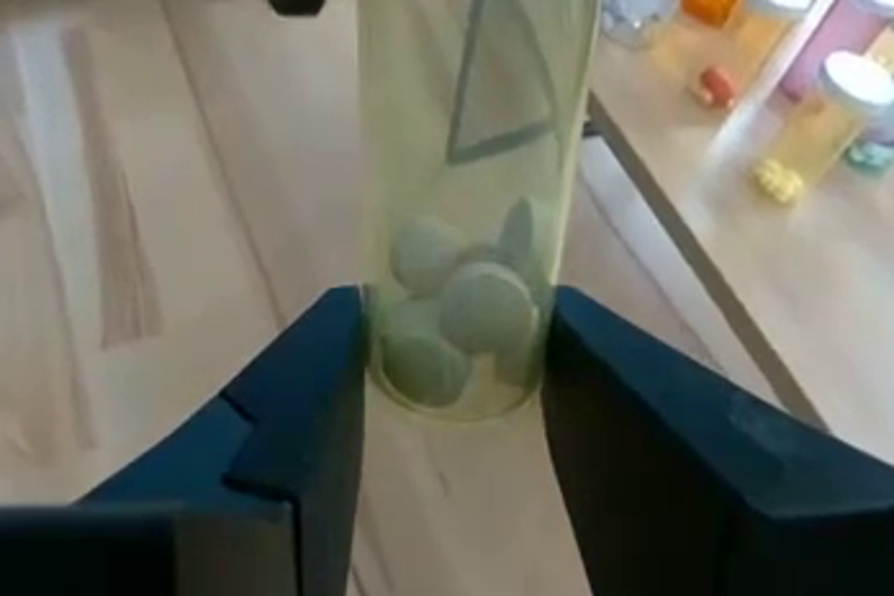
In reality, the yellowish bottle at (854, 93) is 2.4 centimetres wide.
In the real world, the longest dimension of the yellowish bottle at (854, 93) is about 6.4 centimetres.
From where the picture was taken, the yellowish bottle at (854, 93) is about 29.1 centimetres away.
